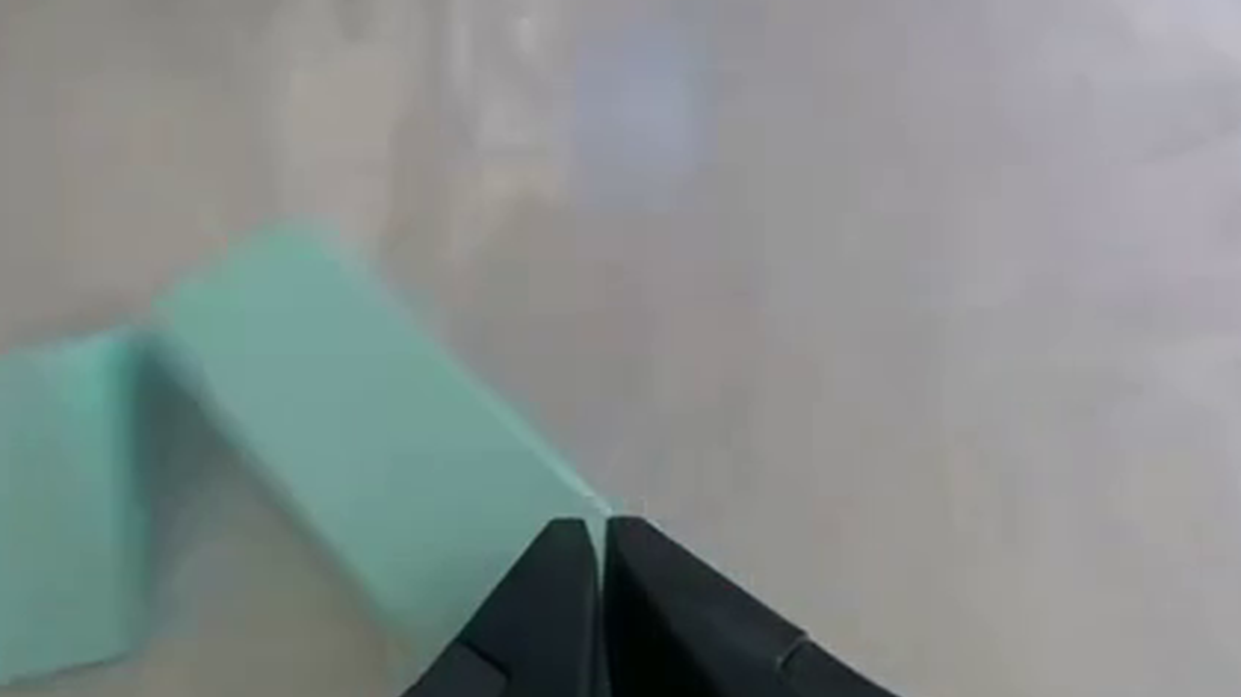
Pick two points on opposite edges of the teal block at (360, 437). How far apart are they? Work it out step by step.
Actual span ≈ 2.9 cm
Edges: (284, 502), (453, 359)
Span in pixels = √((453 − 284)² + (502 − 359)²) = 221 px
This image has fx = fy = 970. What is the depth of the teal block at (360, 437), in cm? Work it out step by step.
Depth = focal length × actual span ÷ span in pixels = 970 × 2.9 ÷ 221 = 12.7 cm
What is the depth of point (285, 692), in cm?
12.4
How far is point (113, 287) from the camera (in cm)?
17.0
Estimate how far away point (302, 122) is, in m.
0.191
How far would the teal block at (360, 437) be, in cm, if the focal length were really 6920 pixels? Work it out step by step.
Depth = focal length × actual span ÷ span in pixels = 6920 × 2.9 ÷ 221 = 90.8 cm
